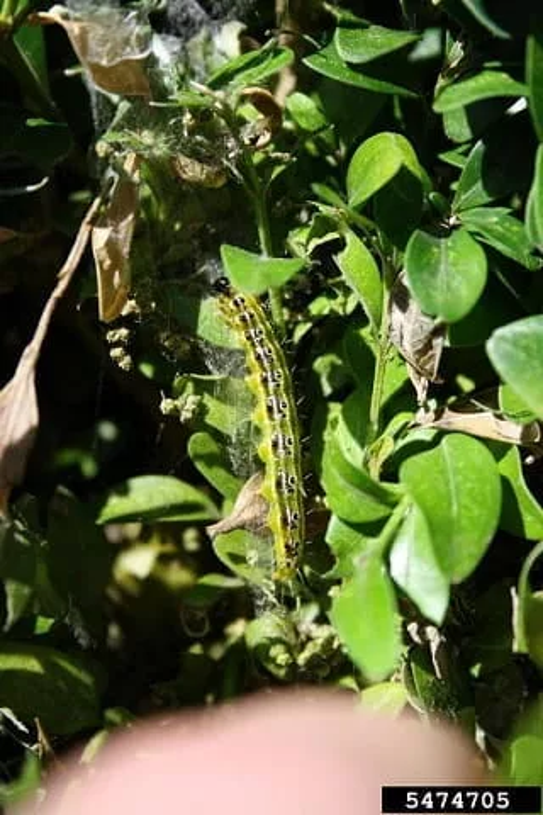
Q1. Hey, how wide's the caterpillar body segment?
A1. roughly 0.4 centimetres

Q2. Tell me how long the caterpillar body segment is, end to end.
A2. roughly 3.6 centimetres

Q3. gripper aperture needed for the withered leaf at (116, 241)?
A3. roughly 0.5 centimetres

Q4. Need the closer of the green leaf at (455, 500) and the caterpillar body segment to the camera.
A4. the green leaf

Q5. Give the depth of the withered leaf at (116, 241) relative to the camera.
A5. roughly 24.5 centimetres

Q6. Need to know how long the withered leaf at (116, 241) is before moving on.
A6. roughly 2.0 centimetres

